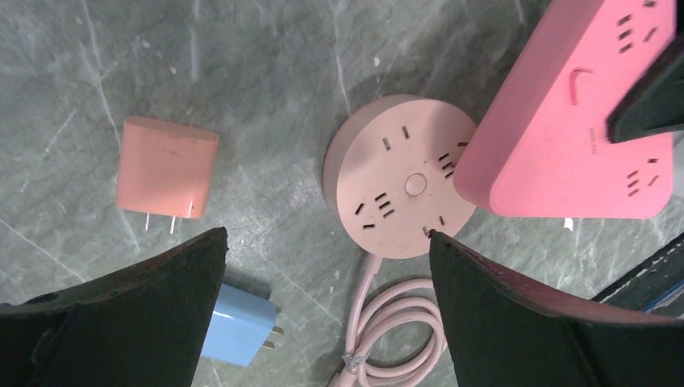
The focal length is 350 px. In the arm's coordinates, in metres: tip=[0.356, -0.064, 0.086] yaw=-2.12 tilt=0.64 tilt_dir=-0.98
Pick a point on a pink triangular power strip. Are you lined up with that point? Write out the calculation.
Pink triangular power strip: pixel (542, 167)
Spot straight below the gripper: (296, 186)
Error right in the image ≈ 0.107 m
Error up in the image ≈ 0.026 m
Image right, in the arm's axes = (cos(yaw), sin(yaw)) = (cos(-2.12), sin(-2.12)) = (-0.522, -0.853)
Image up, in the arm's axes = (-sin(yaw), cos(yaw)) = (0.853, -0.522)
Move = error right * image right + error up * image up = 0.107 * (-0.522, -0.853) + 0.026 * (0.853, -0.522) = (-0.034, -0.105) m
Goal = tip + move = (0.356, -0.064) + (-0.034, -0.105) = (0.322, -0.169) m
Length of the move = sqrt((-0.034)^2 + (-0.105)^2) = 0.110 m
Lined up (within 0.02 m)? 0.110 >= 0.02, so no
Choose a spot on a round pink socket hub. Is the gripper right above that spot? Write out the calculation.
Round pink socket hub: pixel (400, 141)
Spot straight below the gripper: (296, 186)
Error right in the image ≈ 0.054 m
Error up in the image ≈ 0.032 m
Image right, in the arm's axes = (cos(yaw), sin(yaw)) = (cos(-2.12), sin(-2.12)) = (-0.522, -0.853)
Image up, in the arm's axes = (-sin(yaw), cos(yaw)) = (0.853, -0.522)
Move = error right * image right + error up * image up = 0.054 * (-0.522, -0.853) + 0.032 * (0.853, -0.522) = (-0.001, -0.063) m
Goal = tip + move = (0.356, -0.064) + (-0.001, -0.063) = (0.355, -0.127) m
Length of the move = sqrt((-0.001)^2 + (-0.063)^2) = 0.063 m
Lined up (within 0.02 m)? 0.063 >= 0.02, so no
